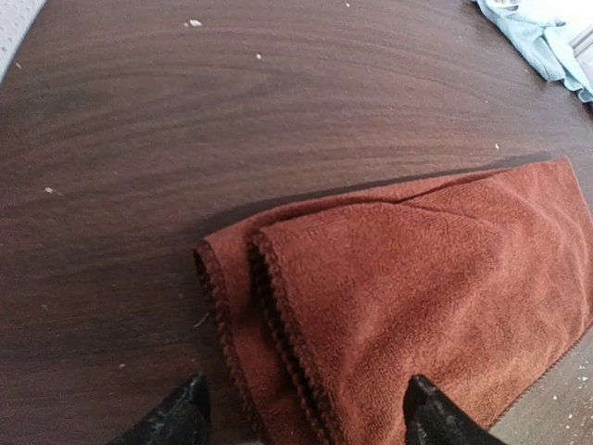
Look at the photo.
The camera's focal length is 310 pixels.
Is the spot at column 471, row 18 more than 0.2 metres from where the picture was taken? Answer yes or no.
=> yes
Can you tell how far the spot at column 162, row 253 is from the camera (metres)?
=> 0.126 metres
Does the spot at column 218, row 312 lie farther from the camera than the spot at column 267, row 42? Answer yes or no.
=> no
